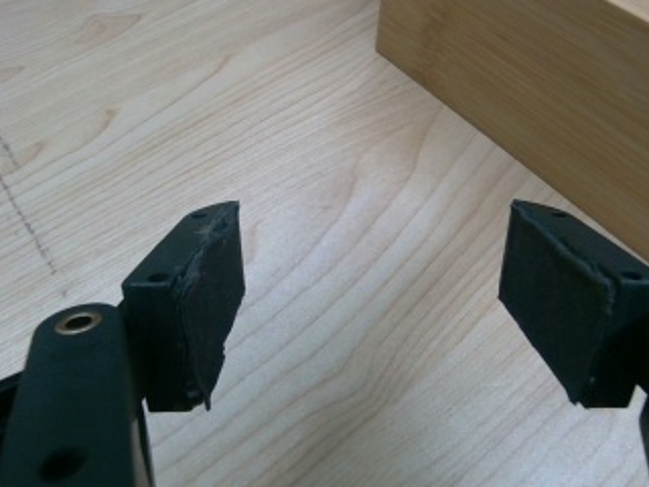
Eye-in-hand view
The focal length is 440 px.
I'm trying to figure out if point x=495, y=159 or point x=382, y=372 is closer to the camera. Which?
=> Point x=382, y=372.
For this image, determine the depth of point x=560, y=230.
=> Around 72 millimetres.
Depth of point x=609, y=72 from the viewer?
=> Around 141 millimetres.
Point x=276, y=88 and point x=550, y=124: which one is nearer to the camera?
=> Point x=550, y=124.
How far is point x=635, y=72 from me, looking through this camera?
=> Around 134 millimetres.
